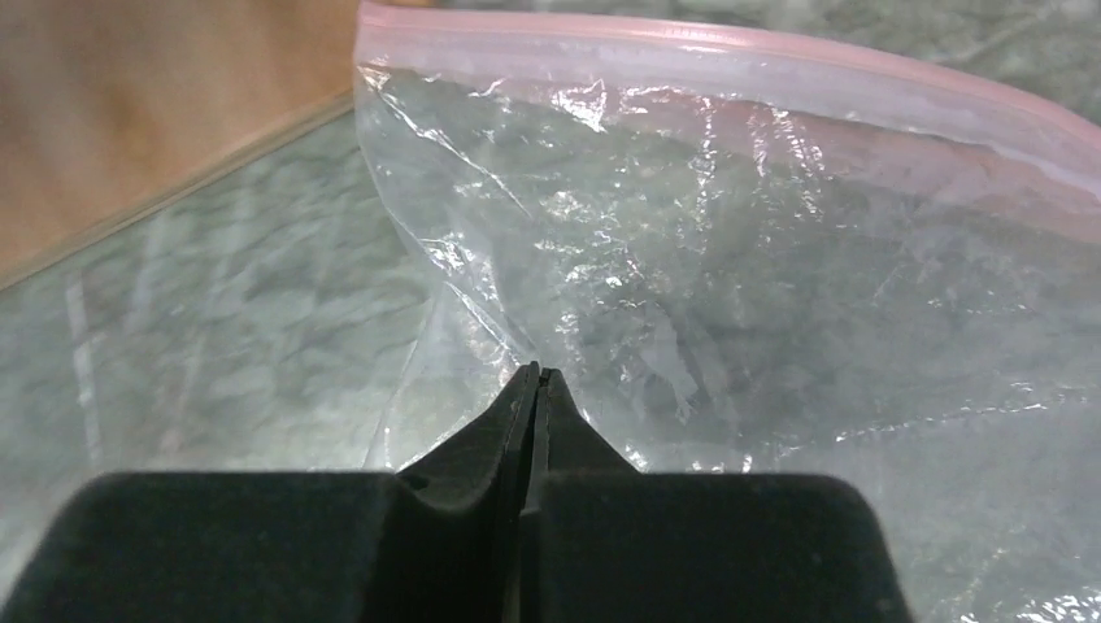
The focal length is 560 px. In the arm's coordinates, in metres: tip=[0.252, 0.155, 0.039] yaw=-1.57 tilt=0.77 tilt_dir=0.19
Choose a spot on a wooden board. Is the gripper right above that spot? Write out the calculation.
Wooden board: pixel (155, 90)
Where the gripper would land: (562, 355)
Gap right in the picture ≈ -0.131 m
Gap up in the picture ≈ 0.086 m
Picture right, in the arm's axes = (cos(yaw), sin(yaw)) = (cos(-1.57), sin(-1.57)) = (0.001, -1.000)
Picture up, in the arm's axes = (-sin(yaw), cos(yaw)) = (1.000, 0.001)
Move = gap right · picture right + gap up · picture up = -0.131 · (0.001, -1.000) + 0.086 · (1.000, 0.001) = (0.086, 0.131) m
New position = tip + move = (0.252, 0.155) + (0.086, 0.131) = (0.338, 0.286) m
Length of the move = √(0.086² + 0.131²) = 0.157 m
Lined up (within 0.02 m)? 0.157 ≥ 0.02, so no
